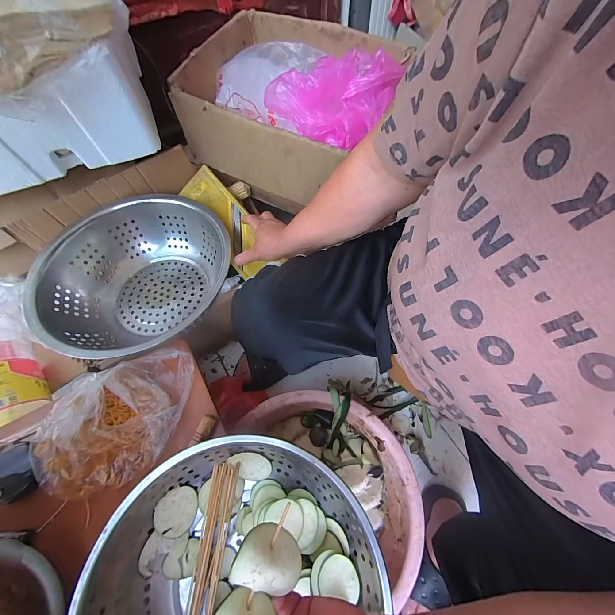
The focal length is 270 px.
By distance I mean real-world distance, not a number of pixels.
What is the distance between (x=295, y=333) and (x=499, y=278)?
212 millimetres

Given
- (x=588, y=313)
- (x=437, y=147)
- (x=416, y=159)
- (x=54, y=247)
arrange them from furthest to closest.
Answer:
(x=54, y=247) → (x=416, y=159) → (x=437, y=147) → (x=588, y=313)

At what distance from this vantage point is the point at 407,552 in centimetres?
46.3

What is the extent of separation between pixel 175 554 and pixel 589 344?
0.51 m

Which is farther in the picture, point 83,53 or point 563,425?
point 83,53

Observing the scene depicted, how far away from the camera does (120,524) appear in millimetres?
319

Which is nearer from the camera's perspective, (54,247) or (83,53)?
(83,53)

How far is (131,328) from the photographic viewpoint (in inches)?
22.23

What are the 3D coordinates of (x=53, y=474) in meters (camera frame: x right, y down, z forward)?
(-0.361, 0.237, 0.385)

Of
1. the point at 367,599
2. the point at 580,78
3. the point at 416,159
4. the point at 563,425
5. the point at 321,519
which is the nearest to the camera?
the point at 580,78

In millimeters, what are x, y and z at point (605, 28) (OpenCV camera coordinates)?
(109, -103, 102)

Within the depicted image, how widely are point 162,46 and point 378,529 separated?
1358 millimetres

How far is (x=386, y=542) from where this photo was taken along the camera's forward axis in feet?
1.69

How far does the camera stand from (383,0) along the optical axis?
999 millimetres

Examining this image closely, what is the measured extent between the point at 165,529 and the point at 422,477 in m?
0.54

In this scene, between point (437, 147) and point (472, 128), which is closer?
point (472, 128)

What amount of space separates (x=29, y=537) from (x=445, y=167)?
0.66 m

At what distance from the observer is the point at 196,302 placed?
596 millimetres

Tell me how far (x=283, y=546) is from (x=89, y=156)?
62.7 cm

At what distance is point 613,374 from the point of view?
141mm

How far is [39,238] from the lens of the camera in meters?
0.54

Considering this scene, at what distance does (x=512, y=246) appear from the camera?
149 millimetres

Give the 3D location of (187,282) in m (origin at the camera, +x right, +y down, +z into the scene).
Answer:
(-0.272, -0.055, 0.618)
